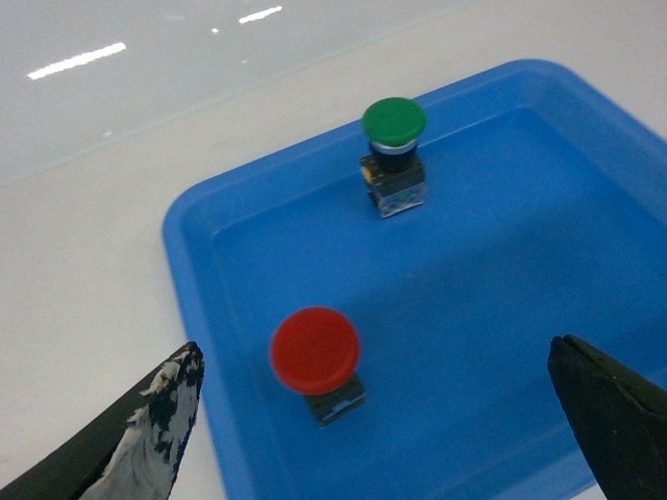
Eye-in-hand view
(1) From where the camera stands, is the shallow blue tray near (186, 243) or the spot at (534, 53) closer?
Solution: The shallow blue tray near (186, 243).
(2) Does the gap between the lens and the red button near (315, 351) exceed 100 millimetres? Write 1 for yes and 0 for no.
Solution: 1
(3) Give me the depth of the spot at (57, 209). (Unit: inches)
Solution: 13.8 inches.
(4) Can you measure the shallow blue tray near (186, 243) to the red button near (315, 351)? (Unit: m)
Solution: 0.144 metres.
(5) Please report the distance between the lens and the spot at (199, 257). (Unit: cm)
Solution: 28.2 centimetres.
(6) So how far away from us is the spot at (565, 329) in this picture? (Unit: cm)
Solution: 24.8 centimetres.
